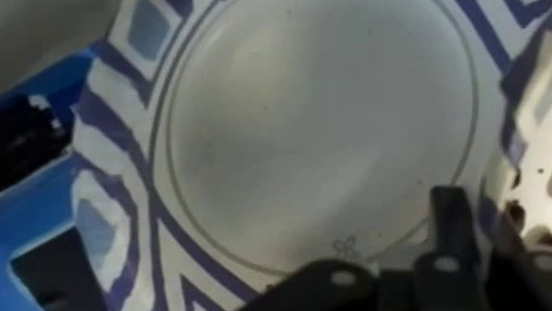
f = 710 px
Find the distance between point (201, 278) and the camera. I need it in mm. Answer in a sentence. The distance between the lens and point (201, 278) is 202 millimetres.
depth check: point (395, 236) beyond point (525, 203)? yes
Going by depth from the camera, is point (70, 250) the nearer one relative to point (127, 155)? no
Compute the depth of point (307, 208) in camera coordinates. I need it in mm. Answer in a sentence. Point (307, 208) has a depth from the camera of 226 millimetres.
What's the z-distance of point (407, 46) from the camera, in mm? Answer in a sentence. The distance between the lens and point (407, 46) is 218 millimetres.
